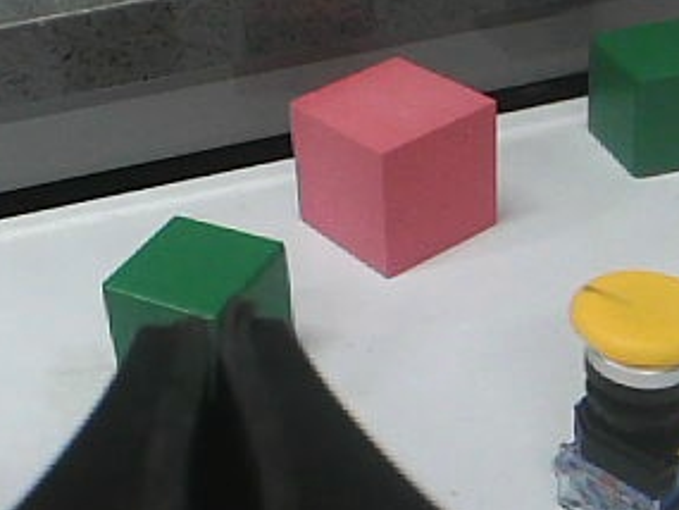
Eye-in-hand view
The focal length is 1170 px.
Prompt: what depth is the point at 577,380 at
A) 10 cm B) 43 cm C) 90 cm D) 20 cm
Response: B

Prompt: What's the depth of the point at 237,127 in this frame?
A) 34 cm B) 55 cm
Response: B

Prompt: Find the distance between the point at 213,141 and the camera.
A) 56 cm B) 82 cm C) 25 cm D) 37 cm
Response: A

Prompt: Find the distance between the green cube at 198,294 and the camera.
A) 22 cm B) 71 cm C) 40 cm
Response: C

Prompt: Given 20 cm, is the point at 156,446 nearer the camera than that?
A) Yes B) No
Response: A

